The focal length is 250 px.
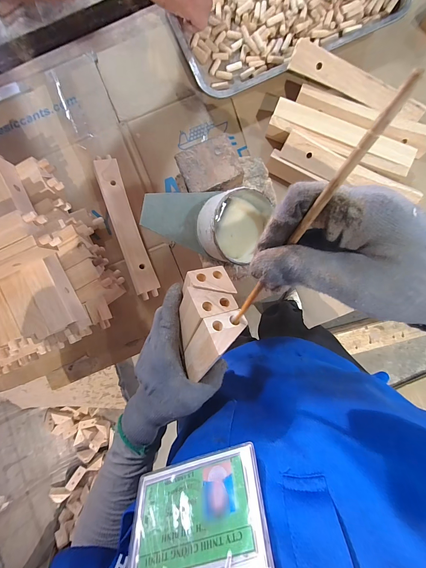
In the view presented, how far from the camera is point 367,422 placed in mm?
195

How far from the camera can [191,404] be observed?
0.251 metres

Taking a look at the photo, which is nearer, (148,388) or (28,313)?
(148,388)

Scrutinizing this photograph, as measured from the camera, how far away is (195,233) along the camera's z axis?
297mm

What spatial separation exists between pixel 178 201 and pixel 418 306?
235mm

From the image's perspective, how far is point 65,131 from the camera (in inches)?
18.65

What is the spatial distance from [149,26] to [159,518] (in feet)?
2.400

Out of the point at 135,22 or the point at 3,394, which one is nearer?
the point at 135,22

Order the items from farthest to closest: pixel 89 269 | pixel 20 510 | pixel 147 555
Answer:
pixel 20 510, pixel 89 269, pixel 147 555

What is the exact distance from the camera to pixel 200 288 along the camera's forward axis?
23.7 centimetres

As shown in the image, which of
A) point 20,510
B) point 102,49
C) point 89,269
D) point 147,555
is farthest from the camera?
point 20,510

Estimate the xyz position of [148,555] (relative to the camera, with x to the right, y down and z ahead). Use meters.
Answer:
(-0.043, 0.181, 0.173)

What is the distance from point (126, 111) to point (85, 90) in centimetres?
8.7

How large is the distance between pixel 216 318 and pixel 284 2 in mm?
581

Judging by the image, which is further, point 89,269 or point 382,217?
point 89,269

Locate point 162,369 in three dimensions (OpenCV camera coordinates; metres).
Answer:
(-0.052, 0.087, 0.260)

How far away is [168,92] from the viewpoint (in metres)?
0.471

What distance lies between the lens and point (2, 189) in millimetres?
330

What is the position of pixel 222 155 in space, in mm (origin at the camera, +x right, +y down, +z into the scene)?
(11, -151, 293)

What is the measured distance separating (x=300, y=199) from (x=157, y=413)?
24.4cm

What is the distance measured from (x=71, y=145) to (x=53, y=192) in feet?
0.515

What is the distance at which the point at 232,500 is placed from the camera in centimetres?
17.4

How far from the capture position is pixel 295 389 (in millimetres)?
252
